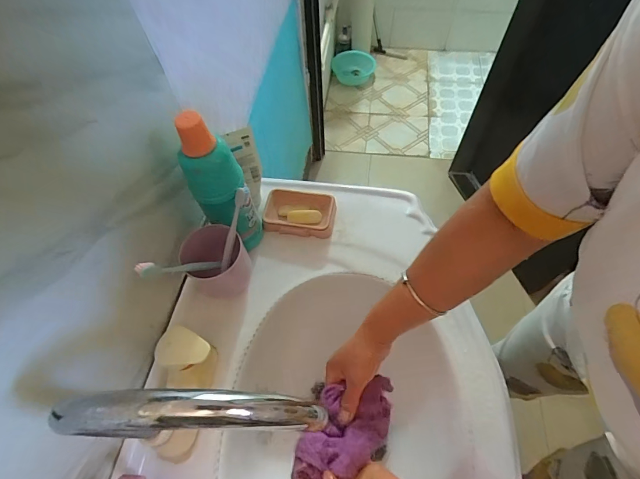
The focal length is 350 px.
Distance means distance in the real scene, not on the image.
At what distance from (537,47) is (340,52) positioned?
1084 millimetres

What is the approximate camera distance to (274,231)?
0.584 m

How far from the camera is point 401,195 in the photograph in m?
0.617

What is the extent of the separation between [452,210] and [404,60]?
0.905 metres

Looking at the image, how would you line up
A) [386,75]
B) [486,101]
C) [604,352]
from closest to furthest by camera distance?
[604,352] → [486,101] → [386,75]

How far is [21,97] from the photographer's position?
28.8 centimetres

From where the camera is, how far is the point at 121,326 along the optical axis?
0.413 meters

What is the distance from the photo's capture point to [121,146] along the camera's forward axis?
0.385m

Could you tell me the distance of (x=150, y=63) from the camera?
419mm

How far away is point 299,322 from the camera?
57.7 centimetres

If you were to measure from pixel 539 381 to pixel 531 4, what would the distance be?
0.957 m

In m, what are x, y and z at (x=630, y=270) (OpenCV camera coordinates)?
(0.219, 0.022, 0.244)

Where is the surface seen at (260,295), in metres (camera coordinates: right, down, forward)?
(-0.093, 0.087, 0.539)

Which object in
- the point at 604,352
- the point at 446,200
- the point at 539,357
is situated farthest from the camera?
the point at 446,200

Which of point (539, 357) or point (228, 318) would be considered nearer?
point (228, 318)

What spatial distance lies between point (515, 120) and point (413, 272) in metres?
1.150

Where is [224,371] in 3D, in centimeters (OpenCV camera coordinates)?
(-14.0, 19.3, 50.7)

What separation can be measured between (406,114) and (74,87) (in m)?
1.613

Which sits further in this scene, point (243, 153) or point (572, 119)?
point (243, 153)

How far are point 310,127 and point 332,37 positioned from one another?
0.434 meters

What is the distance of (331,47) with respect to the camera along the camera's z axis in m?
1.533

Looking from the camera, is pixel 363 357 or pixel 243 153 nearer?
pixel 363 357

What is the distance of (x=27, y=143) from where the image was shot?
287 mm
